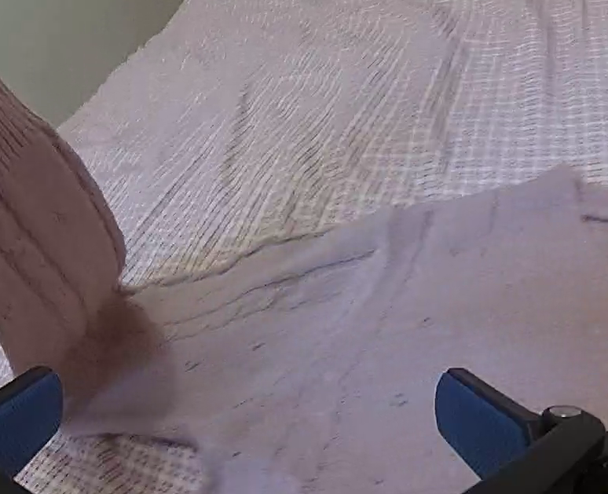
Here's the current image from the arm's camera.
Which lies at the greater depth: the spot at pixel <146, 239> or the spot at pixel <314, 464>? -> The spot at pixel <146, 239>
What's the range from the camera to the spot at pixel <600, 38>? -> 46.2 centimetres
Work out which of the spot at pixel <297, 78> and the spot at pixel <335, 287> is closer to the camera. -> The spot at pixel <335, 287>
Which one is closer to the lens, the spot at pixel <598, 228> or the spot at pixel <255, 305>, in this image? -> The spot at pixel <598, 228>
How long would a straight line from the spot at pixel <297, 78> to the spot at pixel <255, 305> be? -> 33.1 centimetres
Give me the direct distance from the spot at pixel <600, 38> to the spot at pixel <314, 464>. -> 44.1 centimetres
